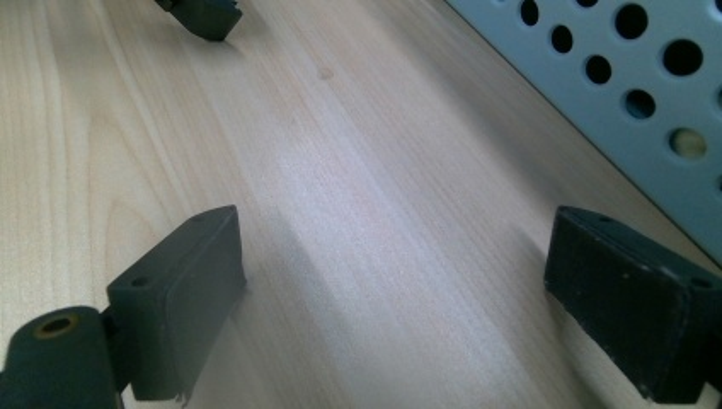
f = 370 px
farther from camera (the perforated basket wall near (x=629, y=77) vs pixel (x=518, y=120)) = pixel (x=518, y=120)
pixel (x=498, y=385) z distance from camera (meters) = 0.088
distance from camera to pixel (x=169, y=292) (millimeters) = 59
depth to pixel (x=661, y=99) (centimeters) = 9.3
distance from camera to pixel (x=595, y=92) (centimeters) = 10.9
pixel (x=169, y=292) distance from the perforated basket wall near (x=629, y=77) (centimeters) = 11.9
